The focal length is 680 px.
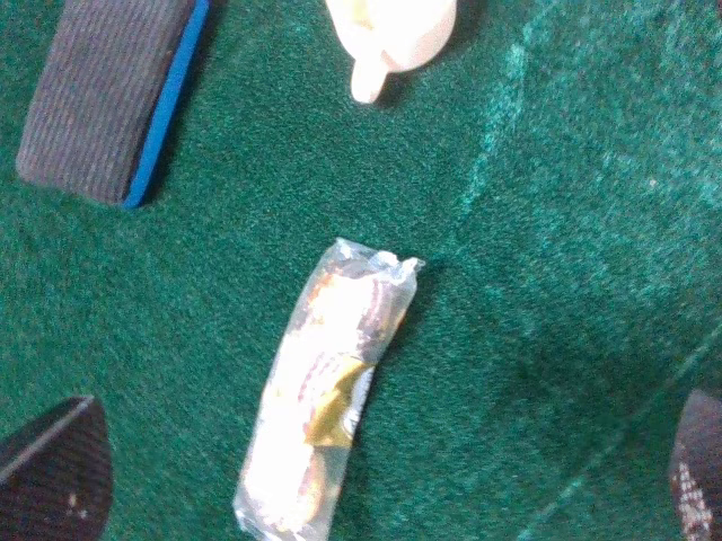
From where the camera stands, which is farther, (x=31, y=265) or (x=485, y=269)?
(x=31, y=265)

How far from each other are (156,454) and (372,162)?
164 mm

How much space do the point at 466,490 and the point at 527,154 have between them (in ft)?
0.487

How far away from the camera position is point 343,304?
274mm

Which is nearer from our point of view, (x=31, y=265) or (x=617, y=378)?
(x=617, y=378)

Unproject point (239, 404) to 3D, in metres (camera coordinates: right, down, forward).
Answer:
(-0.054, 0.062, 0.308)

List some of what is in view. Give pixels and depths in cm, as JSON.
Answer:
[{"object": "packet", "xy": [328, 399], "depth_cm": 26.8}]

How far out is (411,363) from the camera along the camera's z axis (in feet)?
0.992

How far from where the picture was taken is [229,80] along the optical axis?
1.053 feet

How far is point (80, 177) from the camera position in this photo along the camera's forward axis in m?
0.295

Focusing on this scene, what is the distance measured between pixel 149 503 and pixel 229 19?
22.4 centimetres

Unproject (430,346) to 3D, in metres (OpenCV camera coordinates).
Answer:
(0.031, 0.035, 0.302)

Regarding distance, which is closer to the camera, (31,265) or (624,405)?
(624,405)

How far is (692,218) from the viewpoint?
0.295 m

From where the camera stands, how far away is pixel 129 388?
314mm

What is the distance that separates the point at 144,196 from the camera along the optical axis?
1.053ft

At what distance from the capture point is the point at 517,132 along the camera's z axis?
0.305 metres

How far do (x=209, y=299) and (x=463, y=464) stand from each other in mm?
135
